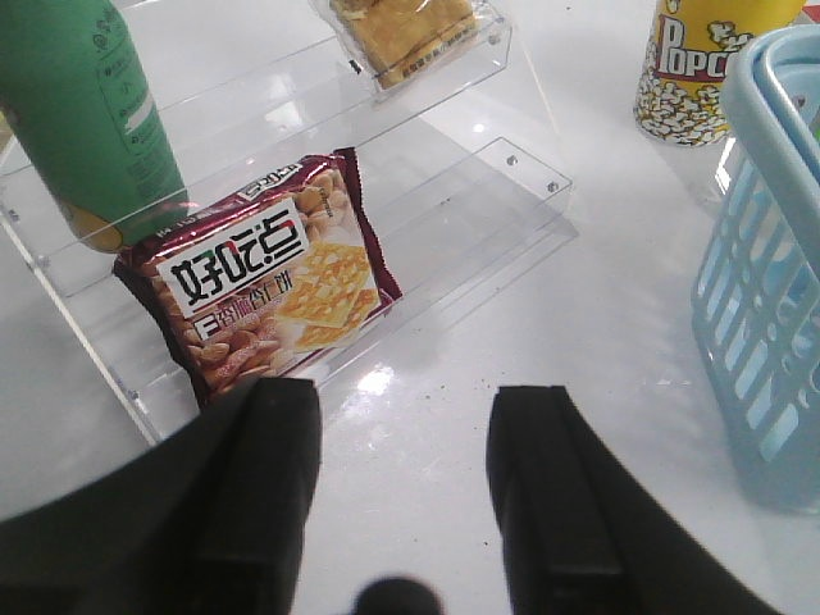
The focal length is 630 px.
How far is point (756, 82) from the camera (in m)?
0.306
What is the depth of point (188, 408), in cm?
40.1
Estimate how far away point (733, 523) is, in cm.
35.4
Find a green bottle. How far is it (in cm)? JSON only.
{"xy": [78, 105], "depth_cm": 28.4}
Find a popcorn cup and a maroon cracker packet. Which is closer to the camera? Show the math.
Popcorn cup: at (696, 39), depth ≈ 49.1 cm
Maroon cracker packet: at (269, 278), depth ≈ 35.5 cm
Comparison: 35.5 < 49.1
Closer: maroon cracker packet
